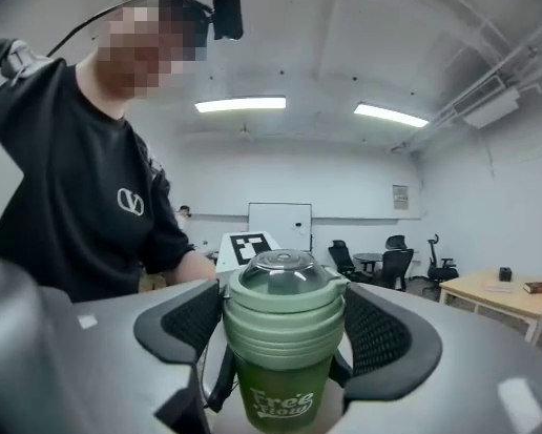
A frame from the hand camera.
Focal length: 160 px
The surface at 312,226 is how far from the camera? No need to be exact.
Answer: Roughly 3.2 meters.
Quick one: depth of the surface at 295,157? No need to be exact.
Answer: 3.2 meters or so.
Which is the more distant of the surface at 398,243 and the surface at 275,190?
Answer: That would be the surface at 275,190.
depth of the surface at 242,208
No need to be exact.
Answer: Its depth is about 3.3 meters.
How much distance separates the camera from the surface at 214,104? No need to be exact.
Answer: Close to 1.8 meters.
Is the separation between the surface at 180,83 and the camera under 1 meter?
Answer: no
